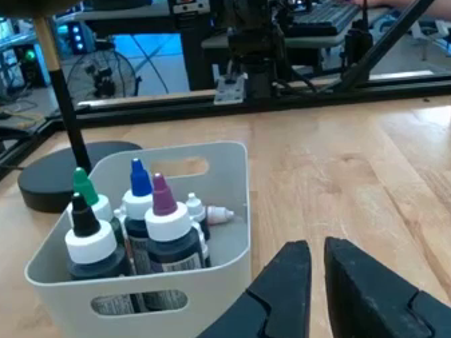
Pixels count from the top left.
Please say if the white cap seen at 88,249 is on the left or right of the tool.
Measured against the claw, the white cap seen at 88,249 lies left.
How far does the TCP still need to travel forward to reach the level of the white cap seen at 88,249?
Projected onto the approach axis, the distance from the fingertips to the white cap seen at 88,249 comes to 128 millimetres.
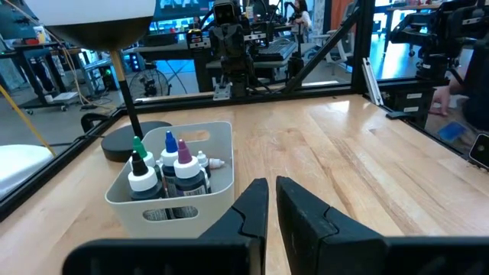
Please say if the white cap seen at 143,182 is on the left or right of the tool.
Measured against the claw, the white cap seen at 143,182 lies left.
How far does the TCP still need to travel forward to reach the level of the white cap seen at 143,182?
Projected onto the approach axis, the distance from the fingertips to the white cap seen at 143,182 comes to 129 millimetres.
